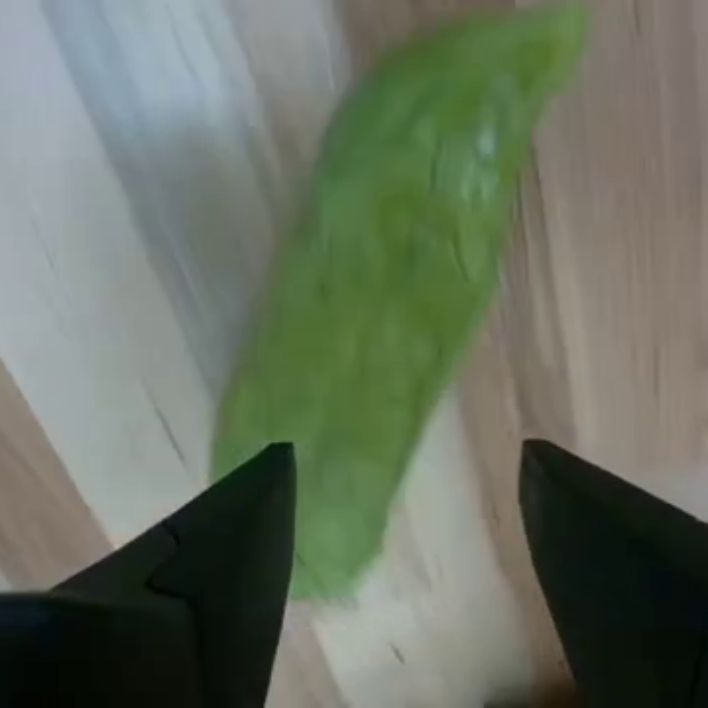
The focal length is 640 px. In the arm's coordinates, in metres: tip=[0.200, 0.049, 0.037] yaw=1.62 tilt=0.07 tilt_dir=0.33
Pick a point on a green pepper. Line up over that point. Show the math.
Green pepper: at (382, 276)
Where the gripper would land: (388, 368)
Gap right in the picture ≈ -0.002 m
Gap up in the picture ≈ 0.022 m
Picture right, in the arm's axes = (cos(yaw), sin(yaw)) = (cos(1.62), sin(1.62)) = (-0.049, 0.999)
Picture up, in the arm's axes = (-sin(yaw), cos(yaw)) = (-0.999, -0.049)
Move = gap right * picture right + gap up * picture up = -0.002 * (-0.049, 0.999) + 0.022 * (-0.999, -0.049) = (-0.022, -0.003) m
New position = tip + move = (0.200, 0.049) + (-0.022, -0.003) = (0.178, 0.046) m
Length of the move = sqrt((-0.022)^2 + (-0.003)^2) = 0.022 m
Lined up before moving (within 0.02 m)? 0.022 >= 0.02, so no
